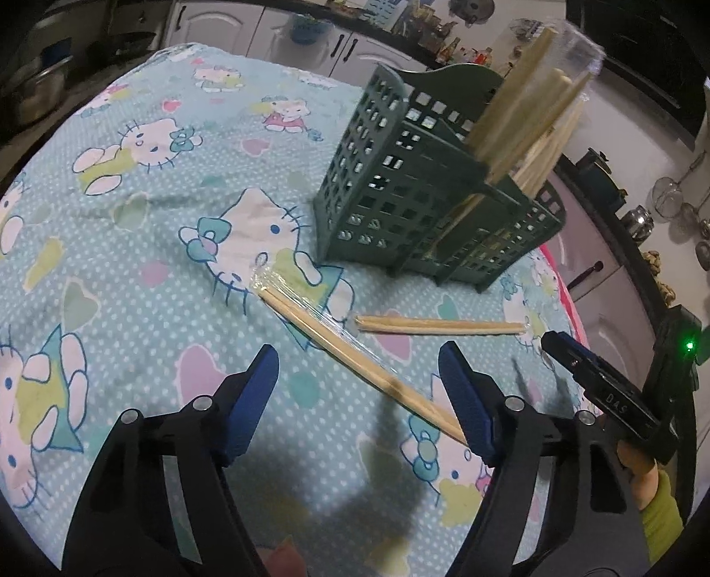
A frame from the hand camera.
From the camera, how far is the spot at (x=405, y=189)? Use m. Roughly 0.143 meters
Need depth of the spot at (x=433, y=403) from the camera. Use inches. Roughly 6.2 inches
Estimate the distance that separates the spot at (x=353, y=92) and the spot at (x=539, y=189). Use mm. Roughly 436 millimeters
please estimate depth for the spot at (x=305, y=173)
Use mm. Roughly 229 millimeters
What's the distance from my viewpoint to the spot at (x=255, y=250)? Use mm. Roughly 162 millimeters
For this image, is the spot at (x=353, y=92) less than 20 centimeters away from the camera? No
